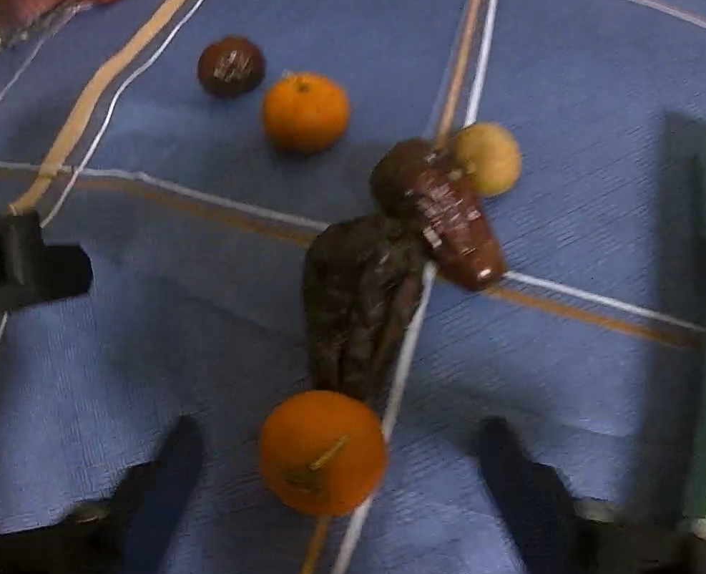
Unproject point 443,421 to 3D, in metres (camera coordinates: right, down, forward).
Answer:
(0.028, 0.041, 0.128)

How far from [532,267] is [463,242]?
1.22 inches

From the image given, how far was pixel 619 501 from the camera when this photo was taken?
106mm

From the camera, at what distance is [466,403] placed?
0.424 feet

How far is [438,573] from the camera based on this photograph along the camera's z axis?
109 mm

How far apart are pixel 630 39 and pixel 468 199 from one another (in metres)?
0.17

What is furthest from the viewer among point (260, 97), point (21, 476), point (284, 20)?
point (284, 20)

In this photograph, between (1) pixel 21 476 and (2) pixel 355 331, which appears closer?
(2) pixel 355 331

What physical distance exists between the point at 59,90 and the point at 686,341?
409 millimetres

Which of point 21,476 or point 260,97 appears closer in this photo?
point 21,476

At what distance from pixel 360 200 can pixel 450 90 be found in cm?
7.0

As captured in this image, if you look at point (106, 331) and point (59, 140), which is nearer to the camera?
point (106, 331)

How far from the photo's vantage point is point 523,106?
0.557ft

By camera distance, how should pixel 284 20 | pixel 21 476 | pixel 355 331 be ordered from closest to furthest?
pixel 355 331
pixel 21 476
pixel 284 20

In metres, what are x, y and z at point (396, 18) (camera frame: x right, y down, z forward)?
(0.025, -0.148, 0.208)

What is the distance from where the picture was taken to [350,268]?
12.5cm

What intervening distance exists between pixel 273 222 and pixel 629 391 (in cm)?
14.3

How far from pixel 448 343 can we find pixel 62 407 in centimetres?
15.8

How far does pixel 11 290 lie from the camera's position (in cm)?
7.9

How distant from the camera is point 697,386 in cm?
11.4

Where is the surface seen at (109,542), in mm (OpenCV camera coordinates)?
(-45, 47, 62)

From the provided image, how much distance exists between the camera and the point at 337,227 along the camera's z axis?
0.443ft

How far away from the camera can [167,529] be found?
81mm
